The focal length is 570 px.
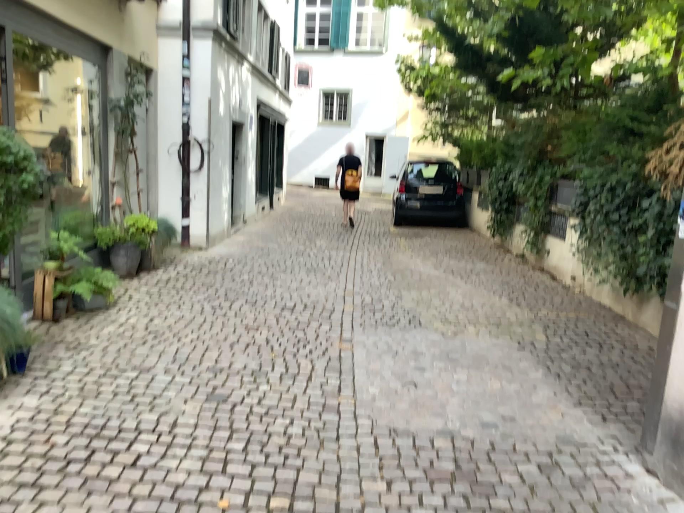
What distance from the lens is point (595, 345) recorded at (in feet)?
15.6

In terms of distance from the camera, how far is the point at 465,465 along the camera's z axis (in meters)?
2.73

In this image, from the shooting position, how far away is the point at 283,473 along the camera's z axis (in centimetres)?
257

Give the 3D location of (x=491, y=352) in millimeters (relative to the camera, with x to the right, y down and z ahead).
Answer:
(1203, 744, 4391)

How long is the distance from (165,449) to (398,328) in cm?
261

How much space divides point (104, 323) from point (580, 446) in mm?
3463

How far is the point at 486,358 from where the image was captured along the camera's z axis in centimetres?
427

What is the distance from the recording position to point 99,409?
302 cm

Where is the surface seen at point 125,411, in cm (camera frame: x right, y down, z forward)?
(-112, 82, 302)

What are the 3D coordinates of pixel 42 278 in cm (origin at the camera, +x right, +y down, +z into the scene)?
(-225, 16, 433)

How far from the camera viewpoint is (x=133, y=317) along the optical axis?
4.64m

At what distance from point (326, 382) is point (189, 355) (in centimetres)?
99

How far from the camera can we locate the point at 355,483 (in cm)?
252

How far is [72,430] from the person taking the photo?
2.78 metres

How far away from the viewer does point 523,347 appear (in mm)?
4570

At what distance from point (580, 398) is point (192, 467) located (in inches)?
95.2

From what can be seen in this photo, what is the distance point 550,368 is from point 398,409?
4.67 ft
